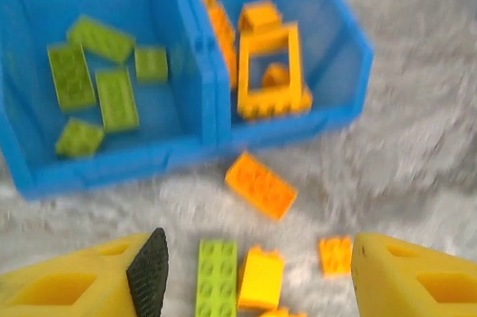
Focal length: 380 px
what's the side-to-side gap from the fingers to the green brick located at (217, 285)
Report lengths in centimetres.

Estimate: 3.1 cm left.

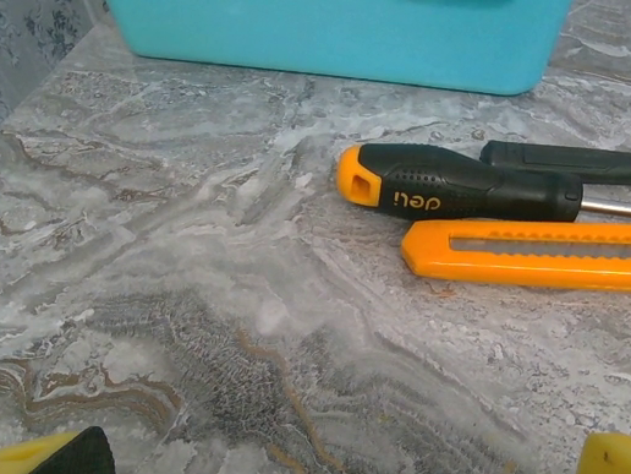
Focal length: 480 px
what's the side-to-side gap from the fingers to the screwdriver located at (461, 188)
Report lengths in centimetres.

Estimate: 4.8 cm right.

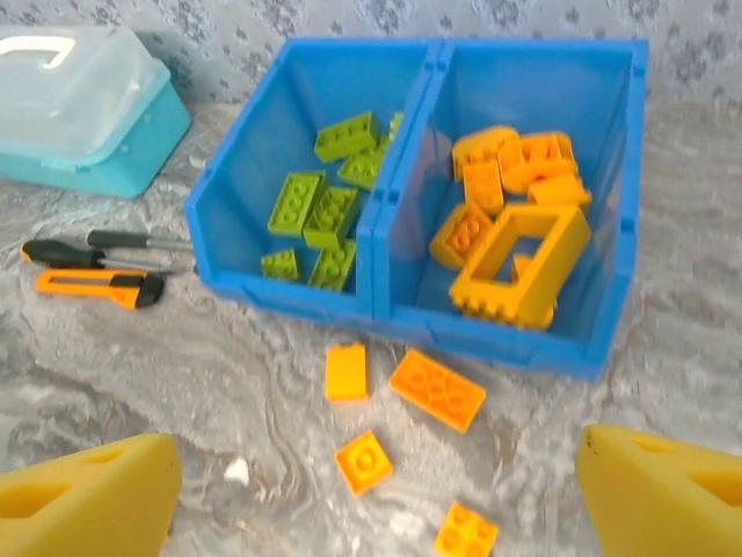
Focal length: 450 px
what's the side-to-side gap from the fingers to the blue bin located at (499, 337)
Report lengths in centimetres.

Estimate: 8.3 cm right.

